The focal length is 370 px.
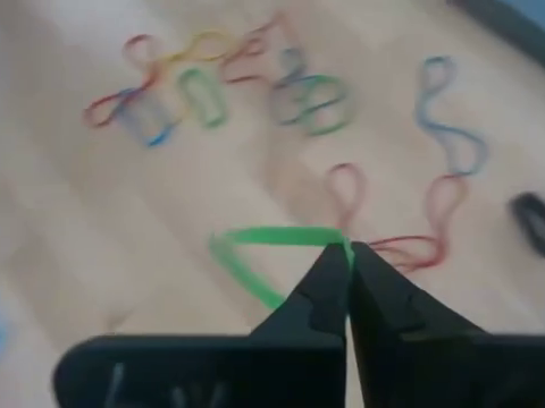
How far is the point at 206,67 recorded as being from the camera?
40.7 centimetres

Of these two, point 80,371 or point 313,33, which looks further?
point 313,33

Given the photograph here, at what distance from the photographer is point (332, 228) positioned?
33.2cm

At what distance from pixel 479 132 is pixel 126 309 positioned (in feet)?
1.215

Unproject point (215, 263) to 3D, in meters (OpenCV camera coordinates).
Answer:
(-0.051, 0.054, 0.343)

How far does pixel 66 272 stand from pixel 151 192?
0.351ft

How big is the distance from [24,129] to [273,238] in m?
0.297

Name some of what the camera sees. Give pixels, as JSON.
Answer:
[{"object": "small black ring", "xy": [542, 222]}, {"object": "green band", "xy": [266, 245]}]

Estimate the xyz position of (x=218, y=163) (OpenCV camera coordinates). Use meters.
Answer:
(-0.052, -0.040, 0.372)

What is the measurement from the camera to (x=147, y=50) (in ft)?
1.395

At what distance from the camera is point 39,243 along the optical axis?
375 mm

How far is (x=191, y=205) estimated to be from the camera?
0.363 meters

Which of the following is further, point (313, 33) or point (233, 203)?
point (313, 33)

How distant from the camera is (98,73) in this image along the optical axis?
1.397 ft

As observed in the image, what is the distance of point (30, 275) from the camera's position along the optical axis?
1.202ft

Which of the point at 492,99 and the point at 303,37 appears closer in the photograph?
the point at 492,99

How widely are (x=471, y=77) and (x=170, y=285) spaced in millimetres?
358

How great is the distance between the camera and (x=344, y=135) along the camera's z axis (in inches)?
14.17
